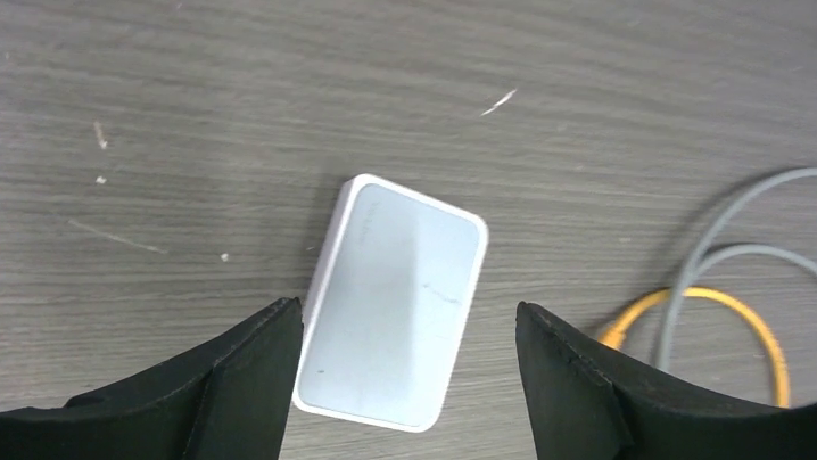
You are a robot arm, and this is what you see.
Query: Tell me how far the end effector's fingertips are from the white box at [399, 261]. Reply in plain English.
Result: The Euclidean distance from the gripper fingertips to the white box at [399, 261] is 2.7 in.
